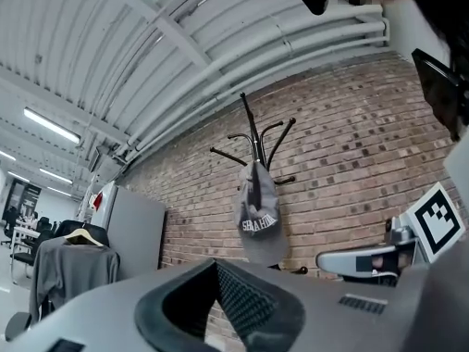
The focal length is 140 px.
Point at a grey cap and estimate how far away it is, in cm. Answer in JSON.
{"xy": [257, 218], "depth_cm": 31.2}
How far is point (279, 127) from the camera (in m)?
0.938
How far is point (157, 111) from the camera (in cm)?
147.1
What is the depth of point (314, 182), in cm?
69.1
